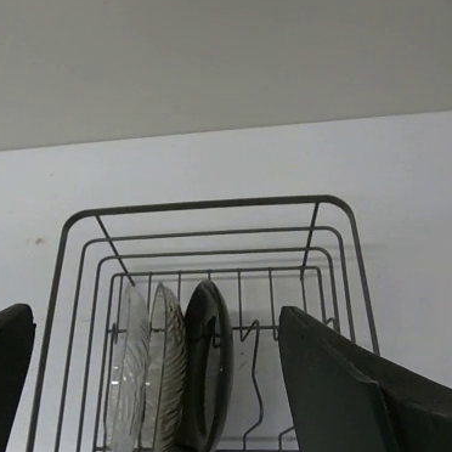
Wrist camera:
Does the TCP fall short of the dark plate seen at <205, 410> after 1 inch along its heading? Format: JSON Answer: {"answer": true}
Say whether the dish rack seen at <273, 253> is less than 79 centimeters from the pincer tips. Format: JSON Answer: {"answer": true}
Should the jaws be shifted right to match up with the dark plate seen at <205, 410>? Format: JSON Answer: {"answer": true}
